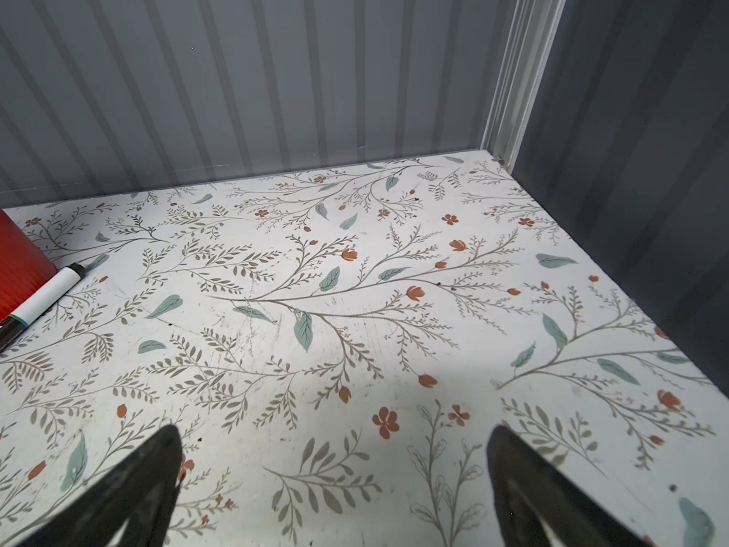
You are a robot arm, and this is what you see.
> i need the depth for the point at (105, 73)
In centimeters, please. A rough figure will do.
33cm or so.
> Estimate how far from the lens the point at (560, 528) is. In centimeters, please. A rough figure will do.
It's 7cm away.
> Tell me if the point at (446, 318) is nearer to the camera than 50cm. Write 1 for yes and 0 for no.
1
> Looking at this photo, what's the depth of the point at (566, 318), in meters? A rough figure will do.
0.25m.
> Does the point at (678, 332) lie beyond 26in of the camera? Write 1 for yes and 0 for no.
0
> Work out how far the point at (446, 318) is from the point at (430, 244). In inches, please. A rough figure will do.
Somewhere around 3in.
